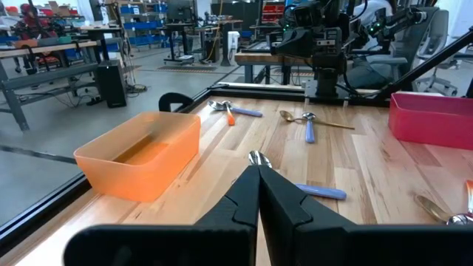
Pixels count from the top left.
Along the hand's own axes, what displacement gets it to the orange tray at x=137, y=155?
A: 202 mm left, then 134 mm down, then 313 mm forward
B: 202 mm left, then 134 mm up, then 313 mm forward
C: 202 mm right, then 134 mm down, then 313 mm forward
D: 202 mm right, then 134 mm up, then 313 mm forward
A
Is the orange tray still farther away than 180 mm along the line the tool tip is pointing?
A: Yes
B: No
A
